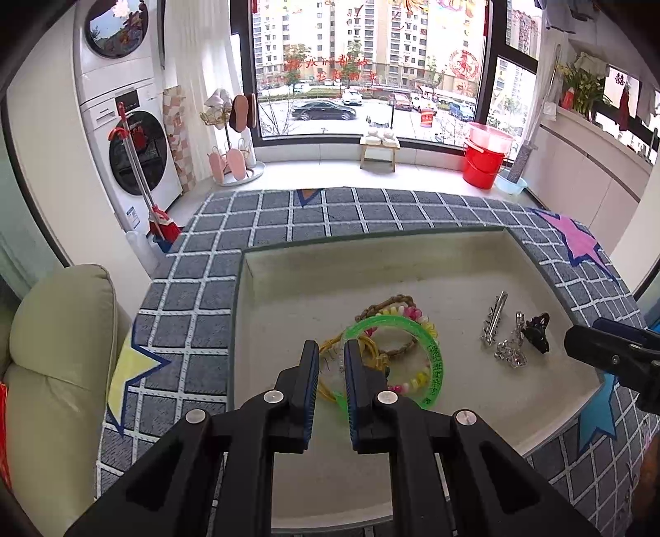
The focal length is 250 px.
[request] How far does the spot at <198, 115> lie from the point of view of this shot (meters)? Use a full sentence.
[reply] Seen from the camera, the spot at <198, 115> lies at a depth of 1.235 meters.
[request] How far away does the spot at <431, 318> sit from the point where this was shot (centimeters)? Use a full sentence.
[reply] Measured from the camera, the spot at <431, 318> is 20.1 centimeters away.
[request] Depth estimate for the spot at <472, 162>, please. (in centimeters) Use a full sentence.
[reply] Measured from the camera, the spot at <472, 162> is 149.1 centimeters away.
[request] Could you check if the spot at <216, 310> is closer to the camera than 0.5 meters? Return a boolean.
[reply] True
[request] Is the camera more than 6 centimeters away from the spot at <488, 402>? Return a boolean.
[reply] True
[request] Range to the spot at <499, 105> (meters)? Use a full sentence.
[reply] The range from the camera to the spot at <499, 105> is 1.310 meters.
